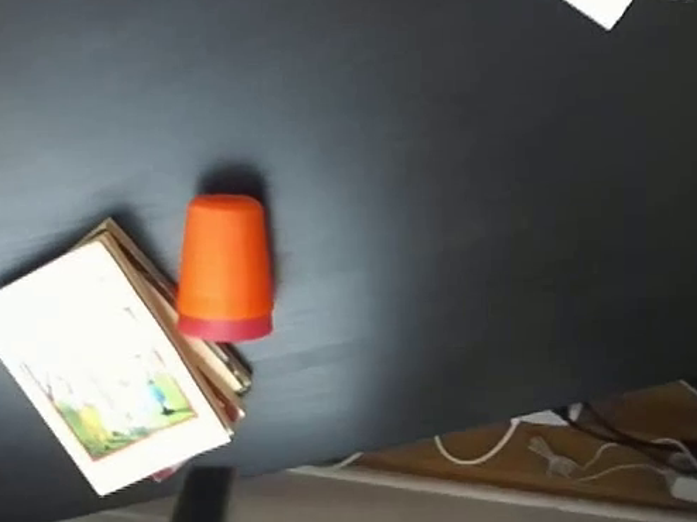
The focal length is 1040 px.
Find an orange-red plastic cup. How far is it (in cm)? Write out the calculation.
Position in the image: (223, 294)
Endpoints: (225, 195), (225, 342)
Size in the image = 342 - 195 = 147 px
True size ≈ 11.0 cm
Depth = focal length * true size / size in the image = 1040 * 11.0 / 147 = 77.8 cm
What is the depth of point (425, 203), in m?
0.823
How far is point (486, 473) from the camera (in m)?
1.440
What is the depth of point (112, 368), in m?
0.834
